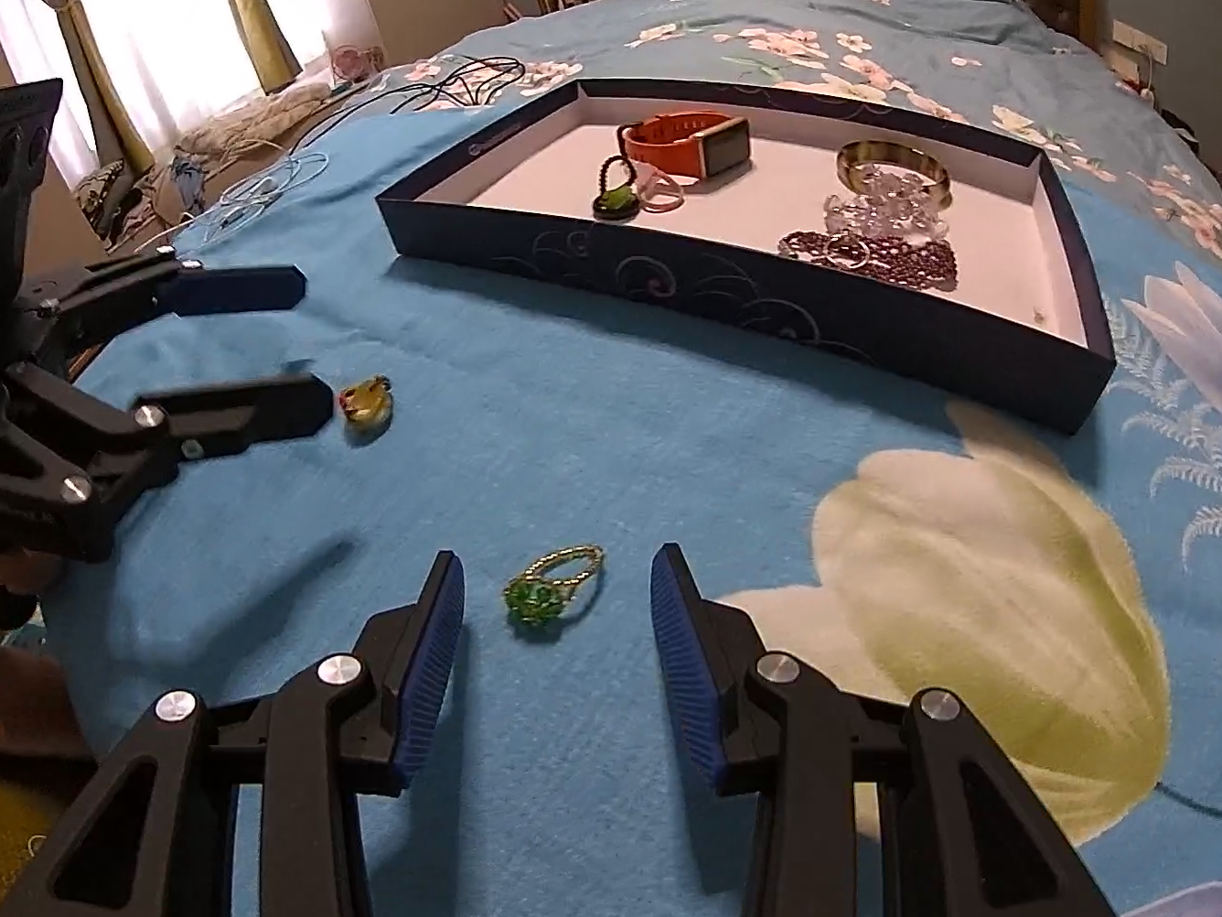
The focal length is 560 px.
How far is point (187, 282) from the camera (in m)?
0.173
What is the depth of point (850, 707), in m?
0.069
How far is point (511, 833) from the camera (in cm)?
9.5
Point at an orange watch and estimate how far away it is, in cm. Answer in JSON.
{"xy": [700, 145], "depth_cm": 23.4}
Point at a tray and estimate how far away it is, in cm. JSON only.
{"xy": [1020, 336], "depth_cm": 11.3}
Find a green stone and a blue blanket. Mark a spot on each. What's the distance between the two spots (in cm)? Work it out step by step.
Green stone: at (532, 604), depth ≈ 12.4 cm
Blue blanket: at (959, 596), depth ≈ 10.4 cm
Gap in the image plane ≈ 10.2 cm
Depth gap = 12.4 - 10.4 = 2.0 cm
Straight-line distance = sqrt(gap in the image plane^2 + depth gap^2) = sqrt(10.2^2 + 2.0^2) = 10.4 cm
